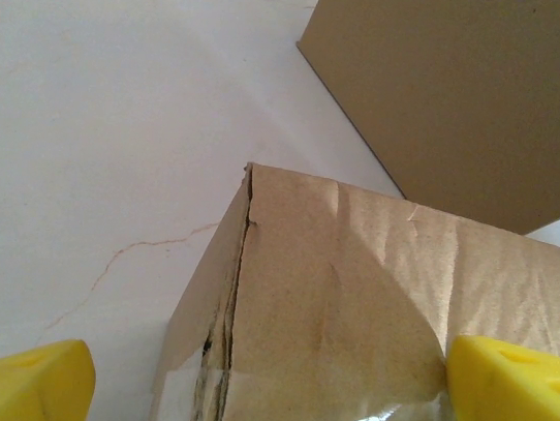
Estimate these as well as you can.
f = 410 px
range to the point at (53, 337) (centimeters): 19.8
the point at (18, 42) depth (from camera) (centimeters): 26.4
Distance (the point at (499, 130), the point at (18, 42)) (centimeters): 31.5
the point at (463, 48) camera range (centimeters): 24.3
